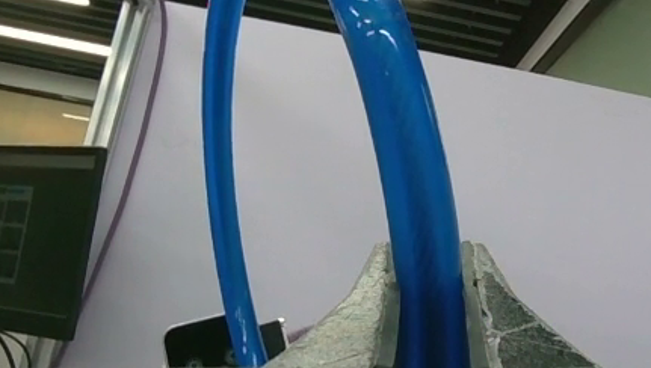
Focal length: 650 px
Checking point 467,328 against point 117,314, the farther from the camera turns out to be point 117,314.
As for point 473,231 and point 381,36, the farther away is point 473,231.
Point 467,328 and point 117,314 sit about 82.5 cm from each other.
